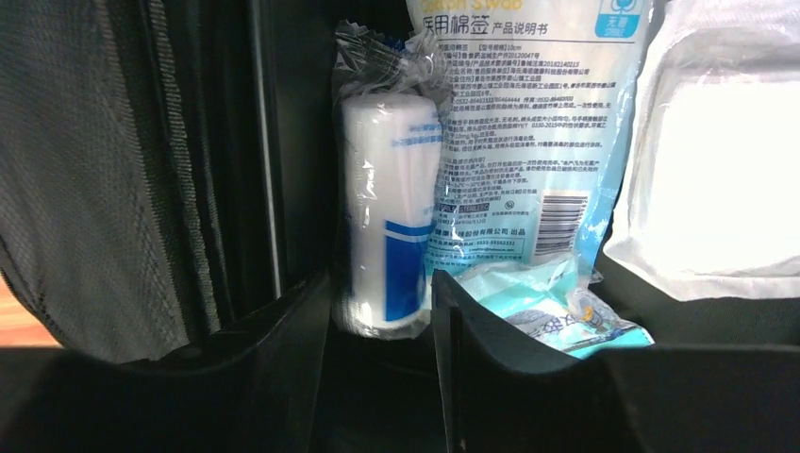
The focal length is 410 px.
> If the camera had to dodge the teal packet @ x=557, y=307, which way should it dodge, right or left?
left
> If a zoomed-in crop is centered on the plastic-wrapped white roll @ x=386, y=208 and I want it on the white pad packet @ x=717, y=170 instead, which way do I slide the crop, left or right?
right
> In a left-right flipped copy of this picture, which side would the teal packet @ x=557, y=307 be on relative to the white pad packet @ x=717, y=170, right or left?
right
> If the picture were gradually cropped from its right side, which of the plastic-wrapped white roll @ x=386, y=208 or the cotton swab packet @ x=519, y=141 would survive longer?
the plastic-wrapped white roll
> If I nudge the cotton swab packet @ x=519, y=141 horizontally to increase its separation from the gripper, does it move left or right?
right
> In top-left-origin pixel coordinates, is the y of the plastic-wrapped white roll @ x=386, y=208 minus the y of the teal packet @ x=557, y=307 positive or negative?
negative
